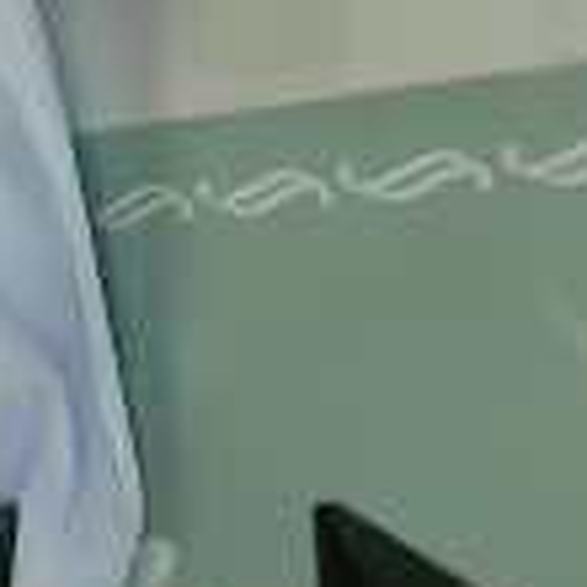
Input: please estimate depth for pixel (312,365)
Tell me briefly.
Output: Roughly 28 cm.
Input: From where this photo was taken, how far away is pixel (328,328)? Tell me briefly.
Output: About 27 cm.
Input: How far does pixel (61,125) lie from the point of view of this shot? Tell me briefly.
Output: The camera is 29 cm from pixel (61,125).
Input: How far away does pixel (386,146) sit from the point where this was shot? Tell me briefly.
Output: The camera is 26 cm from pixel (386,146).
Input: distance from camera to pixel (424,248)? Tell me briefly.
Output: 26 cm, roughly.
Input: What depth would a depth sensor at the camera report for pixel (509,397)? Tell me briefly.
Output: I'd estimate 26 cm.
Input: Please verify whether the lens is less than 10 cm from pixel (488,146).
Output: Nope
